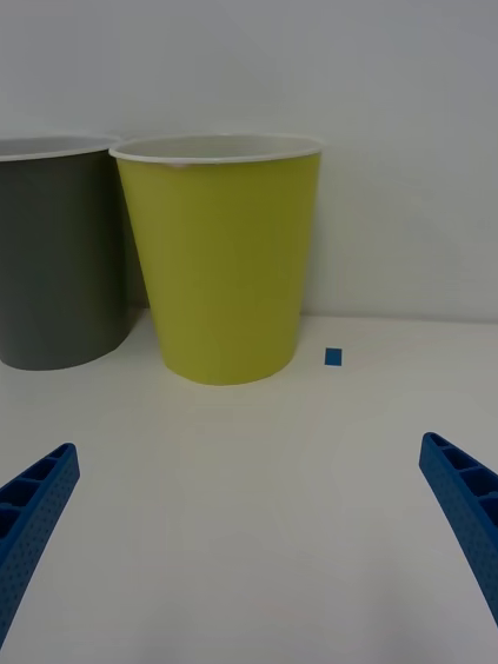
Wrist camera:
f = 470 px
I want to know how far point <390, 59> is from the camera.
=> 18.9 in
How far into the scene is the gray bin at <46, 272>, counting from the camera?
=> 17.8 in
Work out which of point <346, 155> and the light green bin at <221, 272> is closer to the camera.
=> the light green bin at <221, 272>
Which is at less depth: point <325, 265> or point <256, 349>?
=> point <256, 349>
